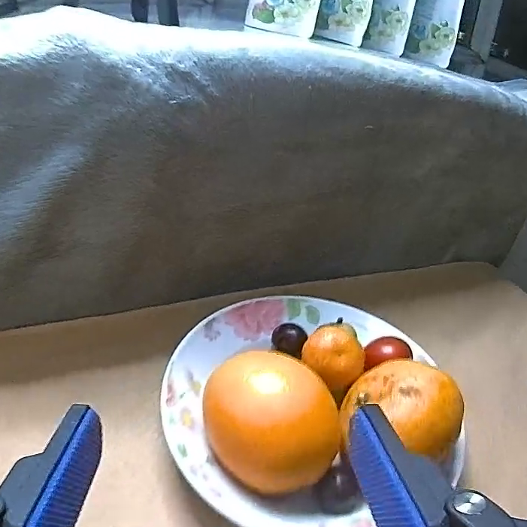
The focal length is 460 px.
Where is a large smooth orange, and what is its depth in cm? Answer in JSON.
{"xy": [270, 415], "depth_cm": 20.4}
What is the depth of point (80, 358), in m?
0.280
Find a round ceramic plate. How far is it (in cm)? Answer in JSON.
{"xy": [291, 520], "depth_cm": 20.2}
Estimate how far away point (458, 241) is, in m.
0.402
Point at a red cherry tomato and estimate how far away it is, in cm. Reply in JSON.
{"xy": [386, 347], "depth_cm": 27.4}
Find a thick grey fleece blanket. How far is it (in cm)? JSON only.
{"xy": [56, 164], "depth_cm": 22.0}
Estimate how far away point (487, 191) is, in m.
0.370
